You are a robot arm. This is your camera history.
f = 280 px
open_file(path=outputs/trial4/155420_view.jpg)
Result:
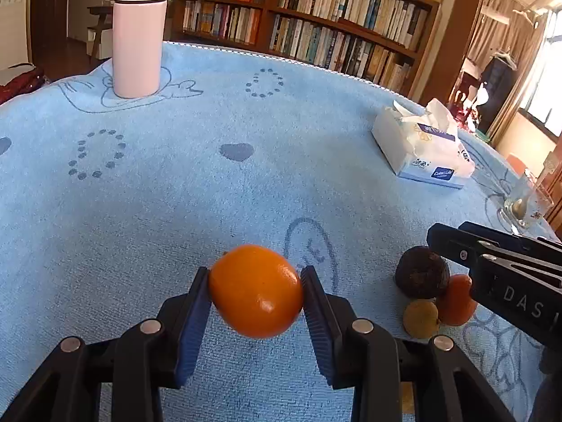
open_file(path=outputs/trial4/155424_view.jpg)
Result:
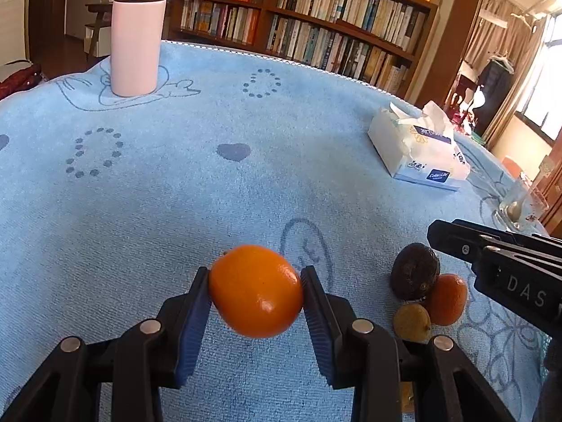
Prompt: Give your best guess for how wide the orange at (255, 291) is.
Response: 3.6 centimetres.

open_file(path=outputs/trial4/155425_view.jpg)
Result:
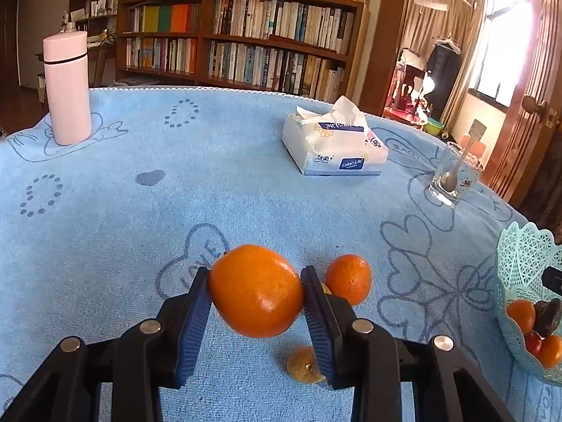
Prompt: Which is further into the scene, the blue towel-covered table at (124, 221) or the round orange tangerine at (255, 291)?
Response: The blue towel-covered table.

